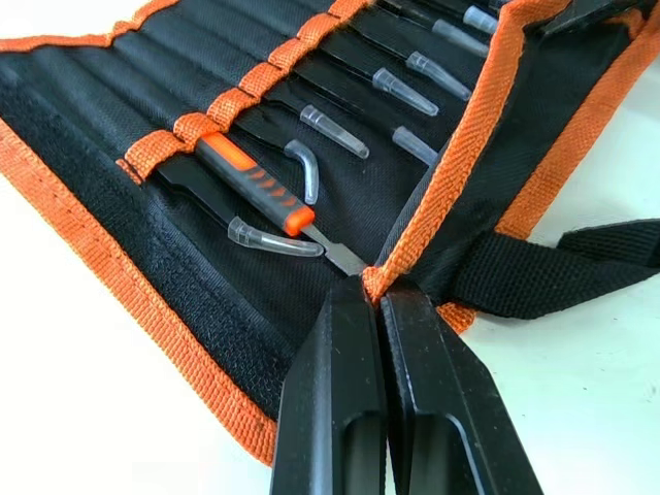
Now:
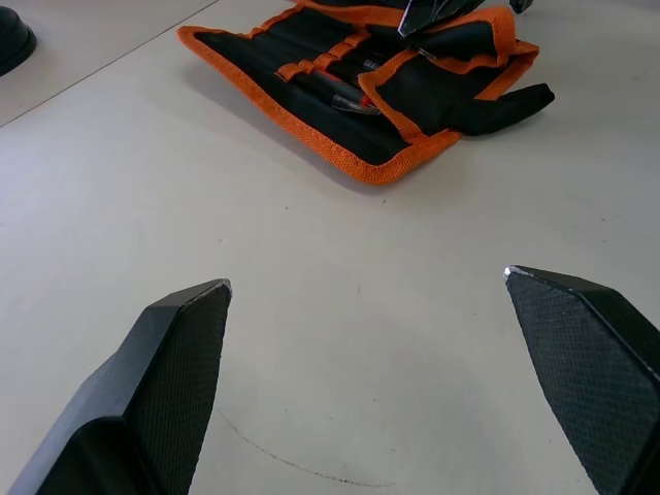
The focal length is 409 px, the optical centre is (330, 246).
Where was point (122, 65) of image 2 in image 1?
out of view
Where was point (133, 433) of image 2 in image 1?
on the gripper
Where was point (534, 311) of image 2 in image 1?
on the gripper
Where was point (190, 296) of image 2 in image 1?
on the gripper
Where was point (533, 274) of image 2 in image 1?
on the gripper
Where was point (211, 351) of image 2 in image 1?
on the gripper
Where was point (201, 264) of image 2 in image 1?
out of view
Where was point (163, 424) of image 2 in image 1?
on the gripper
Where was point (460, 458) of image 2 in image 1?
out of view
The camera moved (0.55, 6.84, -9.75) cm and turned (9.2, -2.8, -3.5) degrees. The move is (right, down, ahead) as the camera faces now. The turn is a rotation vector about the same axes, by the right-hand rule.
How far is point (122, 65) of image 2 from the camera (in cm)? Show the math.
Same point in image 1: out of view, so can't triangulate
Estimated depth ≈ 25.1 cm
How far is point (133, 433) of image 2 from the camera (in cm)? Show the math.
Same point in image 1: it moves with the camera, so can't triangulate
Estimated depth ≈ 5.6 cm
